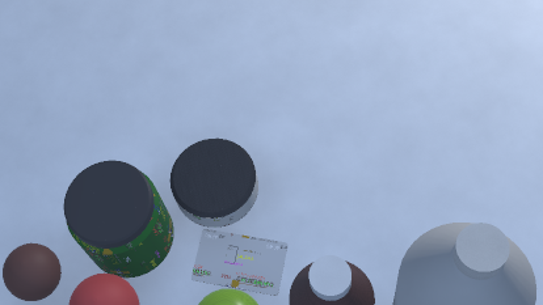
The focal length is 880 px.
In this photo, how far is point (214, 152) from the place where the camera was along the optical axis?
34.16 inches

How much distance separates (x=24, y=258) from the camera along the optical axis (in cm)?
81.4

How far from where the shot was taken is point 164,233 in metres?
0.828

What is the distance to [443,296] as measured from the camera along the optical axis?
0.557 meters

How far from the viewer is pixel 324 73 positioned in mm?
934
